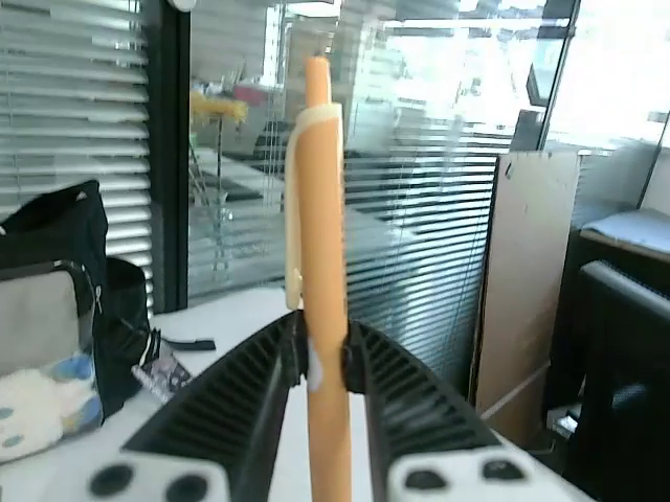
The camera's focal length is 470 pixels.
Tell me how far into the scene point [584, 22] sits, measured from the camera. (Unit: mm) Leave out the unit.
1044

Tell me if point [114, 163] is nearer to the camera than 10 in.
No

